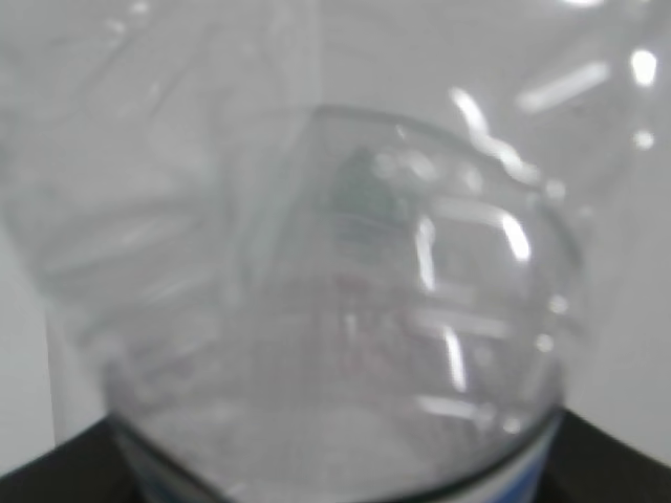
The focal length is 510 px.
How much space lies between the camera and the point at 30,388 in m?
0.36

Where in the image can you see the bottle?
(346,315)

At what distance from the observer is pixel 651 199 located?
0.34 metres

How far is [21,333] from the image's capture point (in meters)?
0.37

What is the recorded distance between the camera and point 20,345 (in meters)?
0.37

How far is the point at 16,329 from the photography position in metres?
0.37
